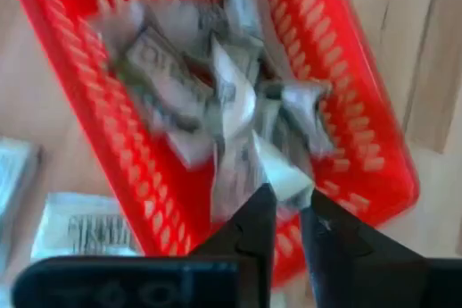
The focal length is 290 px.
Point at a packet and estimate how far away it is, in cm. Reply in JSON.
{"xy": [7, 156], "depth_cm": 13.2}
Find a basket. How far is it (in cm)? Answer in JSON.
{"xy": [366, 178], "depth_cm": 14.5}
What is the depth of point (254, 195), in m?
0.094
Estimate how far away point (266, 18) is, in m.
0.153
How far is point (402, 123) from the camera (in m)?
0.196
